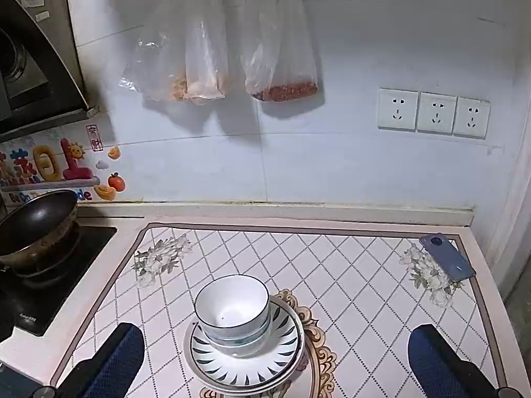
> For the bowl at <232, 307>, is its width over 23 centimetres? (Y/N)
N.
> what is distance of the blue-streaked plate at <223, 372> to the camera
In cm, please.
Approximately 48.2 centimetres.
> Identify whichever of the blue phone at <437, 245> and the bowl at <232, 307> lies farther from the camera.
Looks like the blue phone.
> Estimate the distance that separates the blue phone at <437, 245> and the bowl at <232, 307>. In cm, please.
About 51.0 centimetres apart.
